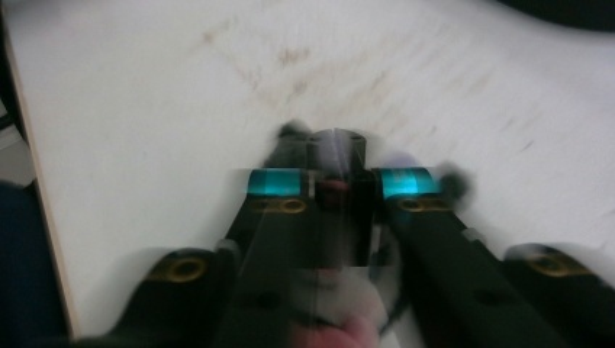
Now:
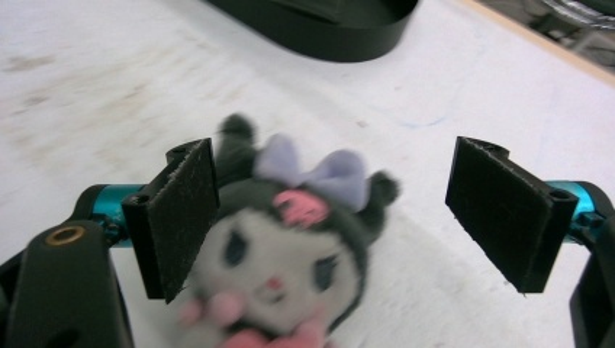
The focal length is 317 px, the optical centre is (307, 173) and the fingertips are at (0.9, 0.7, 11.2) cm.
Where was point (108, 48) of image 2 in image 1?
[354, 37]
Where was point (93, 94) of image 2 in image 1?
[344, 82]
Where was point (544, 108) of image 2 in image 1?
out of view
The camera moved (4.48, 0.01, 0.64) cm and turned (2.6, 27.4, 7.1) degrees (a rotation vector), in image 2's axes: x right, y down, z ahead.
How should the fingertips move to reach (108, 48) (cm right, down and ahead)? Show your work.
Match in image 1: (354, 37)
Lens distortion: small
With the camera's turn undone = (354, 37) rotated by (-2.6, -27.4, -7.1) degrees = (181, 51)
Shift in x = 181 - 108 = 73 px
Pixels from centre = 181 - 307 = -126 px
Depth = (focal length × move right - pixels from centre × move ahead) / shift = (317 × 4.48 - (-126) × 0.64) / 73 = (1420.16 - (-80.64)) / 73 = 1500.8 / 73 = 20.6 cm
Right of the camera ≈ -13.1 cm
Down from the camera ≈ -8.2 cm
From the fingertips = (right, down, depth) - fingertips = (-13.1, -8.2, 20.6) - (0.9, 0.7, 11.2) = (-14.0, -8.9, 9.4) cm
Is that point where the fingertips would close? no
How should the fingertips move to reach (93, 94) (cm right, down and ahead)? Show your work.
Match in image 1: (344, 82)
Lens distortion: small
With the camera's turn undone = (344, 82) rotated by (-2.6, -27.4, -7.1) degrees = (176, 98)
Shift in x = 176 - 93 = 83 px
Pixels from centre = 176 - 307 = -131 px
Depth = (focal length × move right - pixels from centre × move ahead) / shift = (317 × 4.48 - (-131) × 0.64) / 83 = (1420.16 - (-83.84)) / 83 = 1504 / 83 = 18.1 cm
Right of the camera = (x - centre x) × depth / focal length = (93 - 307) × 18.1 / 317 = -12.2 cm
Down from the camera = (y - centre y) × depth / focal length = (94 - 173) × 18.1 / 317 = -4.5 cm
From the fingertips = (right, down, depth) - fingertips = (-12.2, -4.5, 18.1) - (0.9, 0.7, 11.2) = (-13.1, -5.2, 6.9) cm
Is that point where the fingertips would close? no
